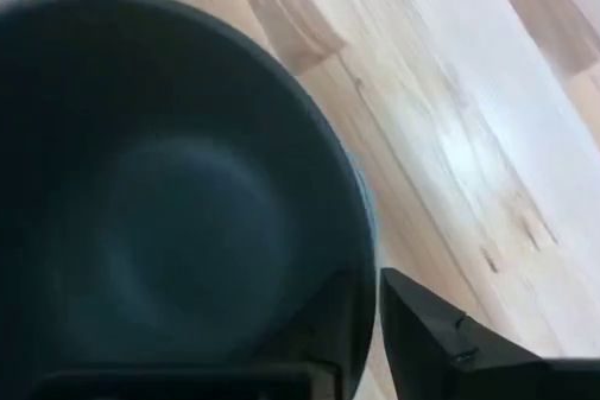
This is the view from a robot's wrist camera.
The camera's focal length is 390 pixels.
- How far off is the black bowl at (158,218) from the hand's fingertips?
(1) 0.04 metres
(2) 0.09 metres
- 2
